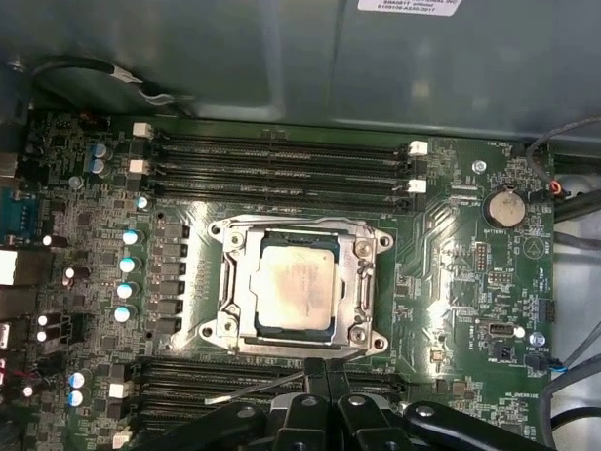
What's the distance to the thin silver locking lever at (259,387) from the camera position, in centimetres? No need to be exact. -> 21
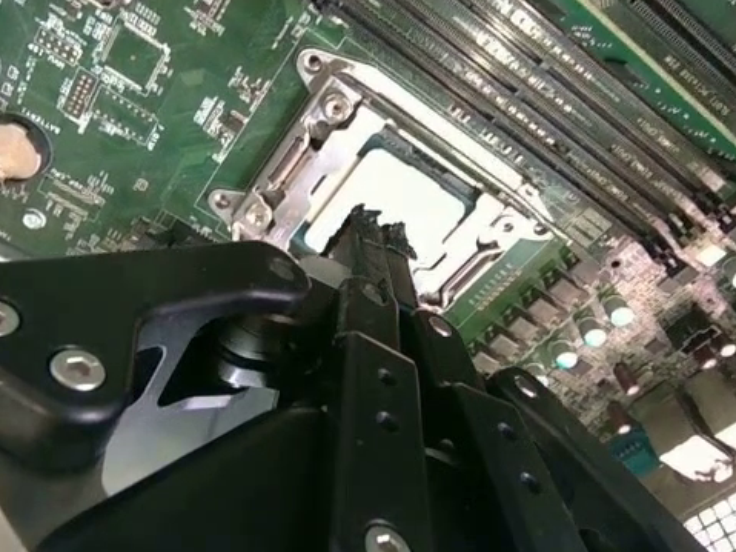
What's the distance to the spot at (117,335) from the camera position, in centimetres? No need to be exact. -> 8
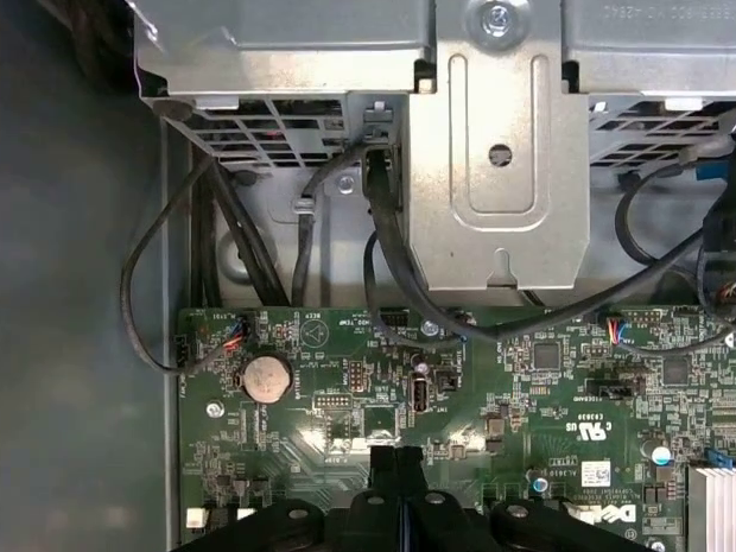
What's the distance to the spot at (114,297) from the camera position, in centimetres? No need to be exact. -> 16
